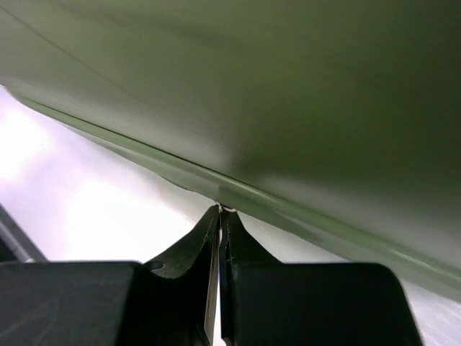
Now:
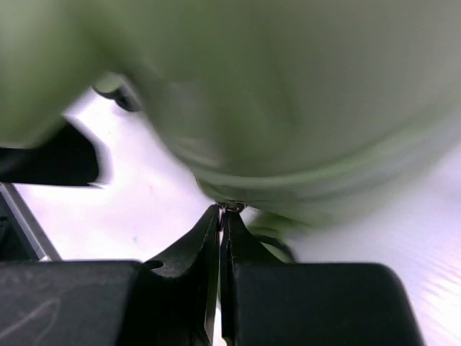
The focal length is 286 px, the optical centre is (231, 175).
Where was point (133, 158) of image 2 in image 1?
hidden
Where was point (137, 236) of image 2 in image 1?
[155, 248]
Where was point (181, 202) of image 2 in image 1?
hidden
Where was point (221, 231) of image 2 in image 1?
on the gripper
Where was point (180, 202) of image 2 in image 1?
hidden
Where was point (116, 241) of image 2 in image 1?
[128, 251]
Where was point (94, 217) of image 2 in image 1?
[95, 217]
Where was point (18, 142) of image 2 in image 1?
out of view
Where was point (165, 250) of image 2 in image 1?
on the gripper
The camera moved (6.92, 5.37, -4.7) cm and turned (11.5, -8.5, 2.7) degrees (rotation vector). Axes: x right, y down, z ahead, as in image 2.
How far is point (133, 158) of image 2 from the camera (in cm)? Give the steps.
In image 1: hidden, so can't triangulate
Estimated depth ≈ 33.5 cm
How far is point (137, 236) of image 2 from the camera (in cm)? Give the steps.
In image 1: (155, 248)
Lens distortion: small
With the camera's turn undone = (155, 248) rotated by (-11.5, 8.5, -2.7) degrees = (200, 313)
Disparity in y = 313 − 236 = 77 px
Pixels from centre = 313 − 175 = 138 px
Depth = (focal length × move down − pixels from centre × move ahead) / disparity = (286 × 5.37 − 138 × (-4.7)) / 77 = (1535.82 − (-648.6)) / 77 = 2184.42 / 77 = 28.4 cm
